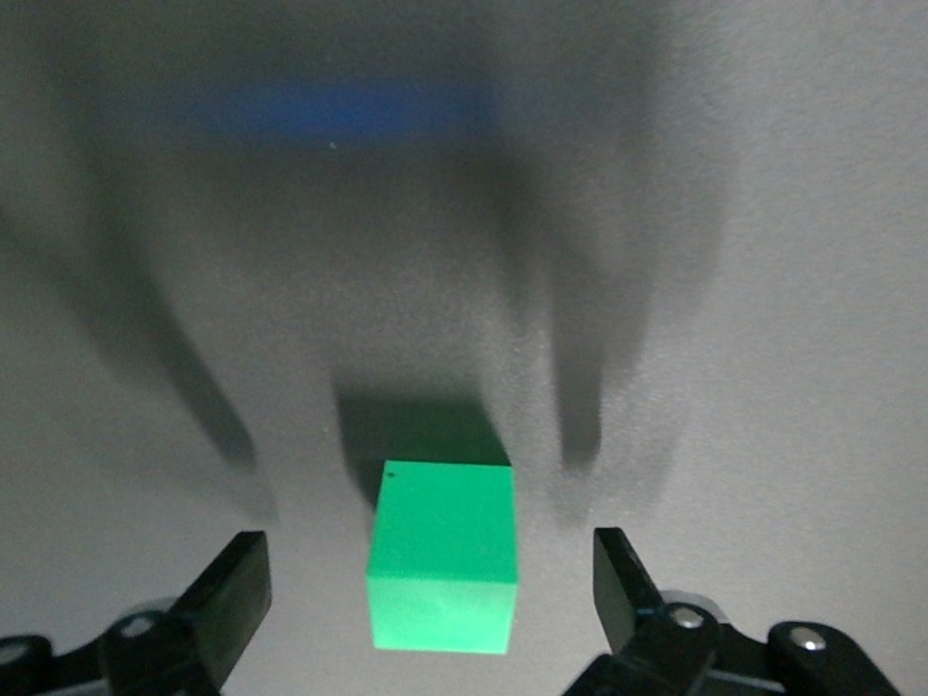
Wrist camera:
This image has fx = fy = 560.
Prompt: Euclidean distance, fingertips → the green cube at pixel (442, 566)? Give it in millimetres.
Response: 39 millimetres

